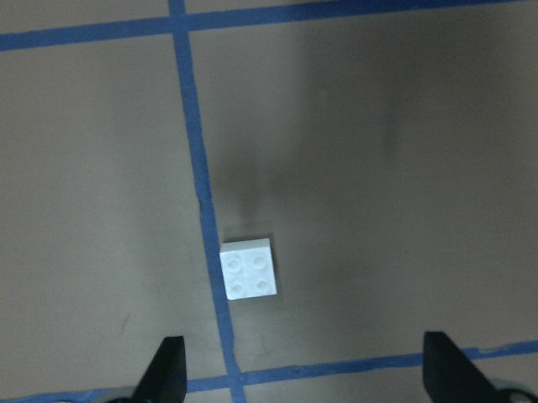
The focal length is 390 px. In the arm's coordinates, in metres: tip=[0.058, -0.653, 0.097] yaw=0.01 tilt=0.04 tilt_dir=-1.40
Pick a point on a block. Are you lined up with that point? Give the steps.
Block: pixel (250, 269)
Spot straight below the gripper: (289, 264)
Offset right in the image: about -0.026 m
Offset up in the image: about 0.003 m
Image right, in the arm's axes = (cos(yaw), sin(yaw)) = (cos(0.01), sin(0.01)) = (1.000, 0.010)
Image up, in the arm's axes = (-sin(yaw), cos(yaw)) = (-0.010, 1.000)
Move = offset right * image right + offset up * image up = -0.026 * (1.000, 0.010) + 0.003 * (-0.010, 1.000) = (-0.026, 0.003) m
Goal = tip + move = (0.058, -0.653) + (-0.026, 0.003) = (0.032, -0.650) m
Length of the move = sqrt((-0.026)^2 + 0.003^2) = 0.026 m
Lined up (within 0.02 m)? 0.026 >= 0.02, so no
